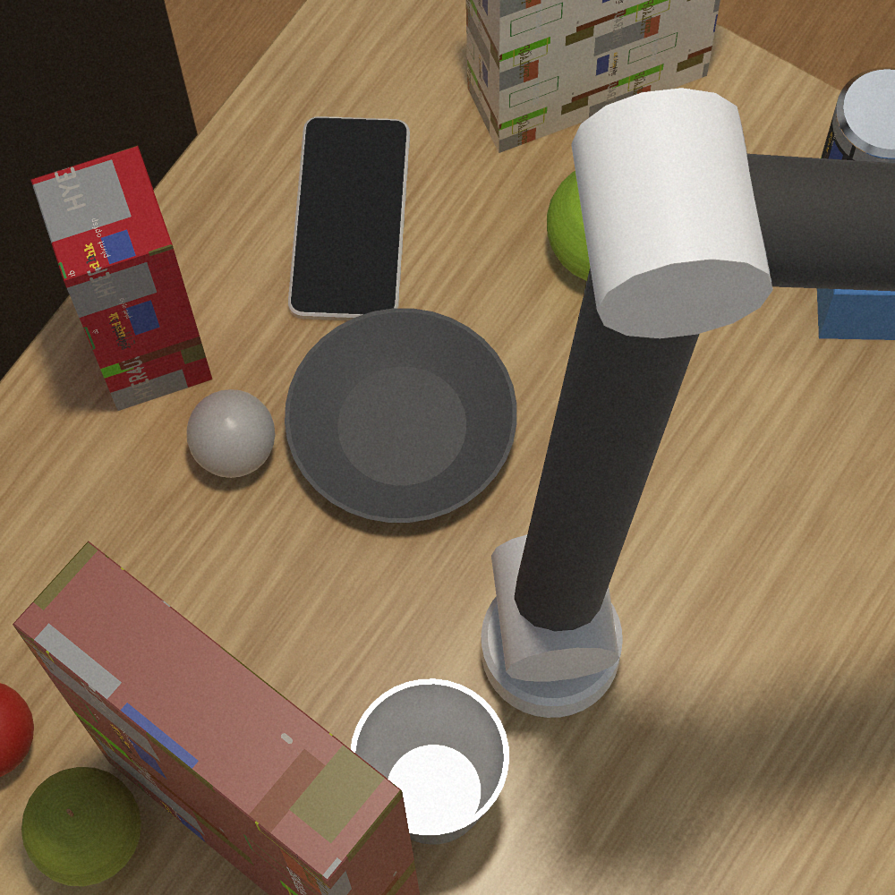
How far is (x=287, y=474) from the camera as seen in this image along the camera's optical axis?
140.3cm

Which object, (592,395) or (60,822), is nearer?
(592,395)

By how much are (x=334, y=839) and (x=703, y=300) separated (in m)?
0.353

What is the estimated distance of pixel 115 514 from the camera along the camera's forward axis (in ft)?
4.578

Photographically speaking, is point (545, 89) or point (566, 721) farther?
point (545, 89)

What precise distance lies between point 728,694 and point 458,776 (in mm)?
177

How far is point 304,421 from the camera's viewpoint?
55.05 inches

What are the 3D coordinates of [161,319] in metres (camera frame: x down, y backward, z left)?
(-0.079, -1.327, 0.176)

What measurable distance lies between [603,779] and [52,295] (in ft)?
3.549

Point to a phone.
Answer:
(349, 217)

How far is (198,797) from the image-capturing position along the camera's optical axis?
3.671 ft

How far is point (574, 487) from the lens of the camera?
3.374ft

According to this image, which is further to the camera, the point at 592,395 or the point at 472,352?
the point at 472,352

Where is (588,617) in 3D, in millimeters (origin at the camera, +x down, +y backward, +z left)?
(97, -1222, -80)

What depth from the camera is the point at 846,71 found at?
234.1 centimetres

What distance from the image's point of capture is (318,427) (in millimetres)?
1404

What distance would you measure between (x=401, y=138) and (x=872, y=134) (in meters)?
0.328

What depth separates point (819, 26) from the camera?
2.363 meters
